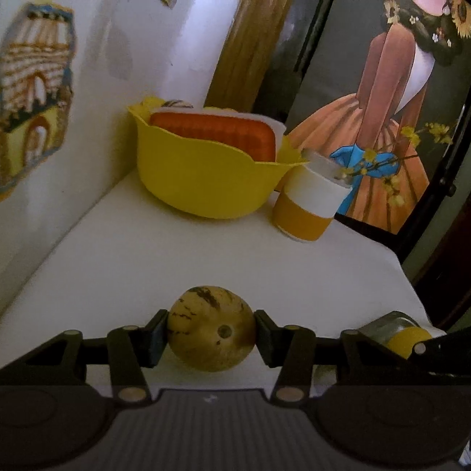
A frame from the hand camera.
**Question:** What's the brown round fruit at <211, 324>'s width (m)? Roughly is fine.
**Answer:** The brown round fruit at <211, 324>: about 0.04 metres.

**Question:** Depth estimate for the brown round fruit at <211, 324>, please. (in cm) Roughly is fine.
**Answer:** Roughly 12 centimetres.

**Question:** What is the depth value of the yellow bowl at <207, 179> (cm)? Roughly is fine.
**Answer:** It's about 24 centimetres away.

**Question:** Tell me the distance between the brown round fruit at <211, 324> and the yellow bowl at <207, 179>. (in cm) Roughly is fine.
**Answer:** ~16 centimetres

